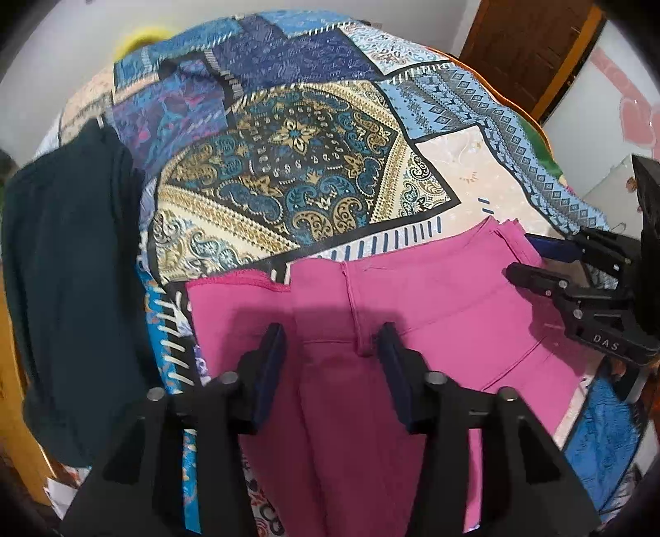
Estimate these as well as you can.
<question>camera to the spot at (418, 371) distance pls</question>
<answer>8.0 centimeters</answer>
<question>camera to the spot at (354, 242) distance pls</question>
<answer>16.6 centimeters</answer>
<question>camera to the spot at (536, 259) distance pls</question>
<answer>15.8 centimeters</answer>
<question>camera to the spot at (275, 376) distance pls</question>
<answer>8.9 centimeters</answer>
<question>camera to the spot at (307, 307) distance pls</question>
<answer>12.1 centimeters</answer>
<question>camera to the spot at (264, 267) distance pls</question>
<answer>15.0 centimeters</answer>
